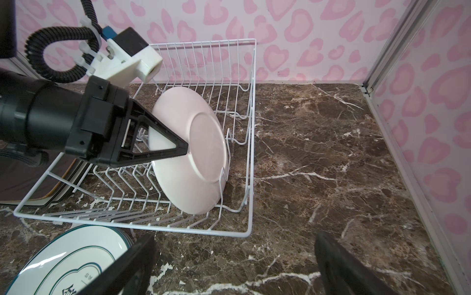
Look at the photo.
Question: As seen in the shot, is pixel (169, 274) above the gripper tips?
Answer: No.

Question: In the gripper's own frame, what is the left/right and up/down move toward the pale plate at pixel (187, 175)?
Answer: The alignment correction needed for the pale plate at pixel (187, 175) in the end effector's frame is 2.5 in left and 1.9 in down.

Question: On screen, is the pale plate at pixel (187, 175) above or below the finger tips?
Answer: In the 2D image, the pale plate at pixel (187, 175) is above the finger tips.

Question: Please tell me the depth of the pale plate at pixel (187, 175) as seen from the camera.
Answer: The pale plate at pixel (187, 175) is at a depth of 9.1 in.

